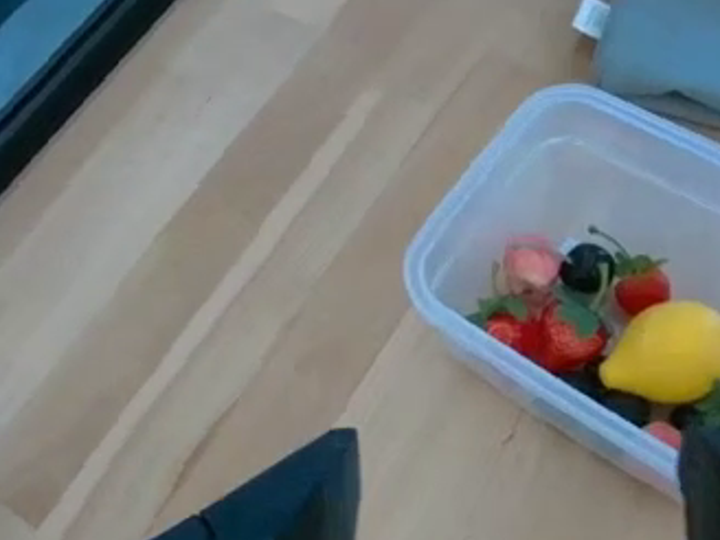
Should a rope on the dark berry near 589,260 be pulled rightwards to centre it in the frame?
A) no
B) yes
A
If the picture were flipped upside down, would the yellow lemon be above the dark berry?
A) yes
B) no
A
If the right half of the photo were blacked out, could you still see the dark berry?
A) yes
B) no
B
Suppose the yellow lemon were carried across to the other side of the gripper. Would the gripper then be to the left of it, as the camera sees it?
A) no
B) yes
A
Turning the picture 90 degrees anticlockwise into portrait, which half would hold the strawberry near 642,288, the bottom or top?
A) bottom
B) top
B
